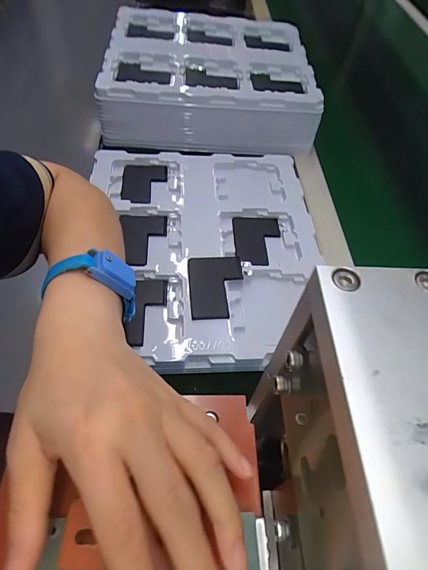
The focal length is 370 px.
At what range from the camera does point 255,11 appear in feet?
3.250

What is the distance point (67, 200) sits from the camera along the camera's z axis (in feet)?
1.125

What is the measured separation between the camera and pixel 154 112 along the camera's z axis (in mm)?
535

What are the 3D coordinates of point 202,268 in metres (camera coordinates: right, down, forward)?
(-0.012, -0.018, 0.409)

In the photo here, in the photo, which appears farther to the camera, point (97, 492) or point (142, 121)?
point (142, 121)

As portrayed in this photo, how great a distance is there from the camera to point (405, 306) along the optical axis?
12.3 centimetres

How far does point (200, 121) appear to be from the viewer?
1.769 ft

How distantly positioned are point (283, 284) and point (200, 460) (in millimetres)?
275

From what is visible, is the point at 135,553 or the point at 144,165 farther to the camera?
the point at 144,165

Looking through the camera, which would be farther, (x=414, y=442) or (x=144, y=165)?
(x=144, y=165)

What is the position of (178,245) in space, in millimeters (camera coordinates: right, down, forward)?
(-41, -46, 432)

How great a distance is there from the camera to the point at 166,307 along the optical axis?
0.385 meters

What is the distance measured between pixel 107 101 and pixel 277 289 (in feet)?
1.147

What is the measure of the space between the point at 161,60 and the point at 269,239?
340 millimetres

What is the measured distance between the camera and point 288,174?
525mm

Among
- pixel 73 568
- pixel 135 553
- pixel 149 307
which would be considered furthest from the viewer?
pixel 149 307

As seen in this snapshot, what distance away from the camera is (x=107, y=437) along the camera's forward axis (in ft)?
0.535

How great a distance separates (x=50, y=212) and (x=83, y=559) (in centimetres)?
25.9

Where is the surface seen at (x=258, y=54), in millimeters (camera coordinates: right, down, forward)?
(72, -374, 604)

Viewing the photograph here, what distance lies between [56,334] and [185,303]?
17.9 centimetres

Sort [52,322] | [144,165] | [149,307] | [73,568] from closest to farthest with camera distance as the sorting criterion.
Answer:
1. [73,568]
2. [52,322]
3. [149,307]
4. [144,165]

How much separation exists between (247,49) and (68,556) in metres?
0.687

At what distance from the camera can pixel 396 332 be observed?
0.118 m
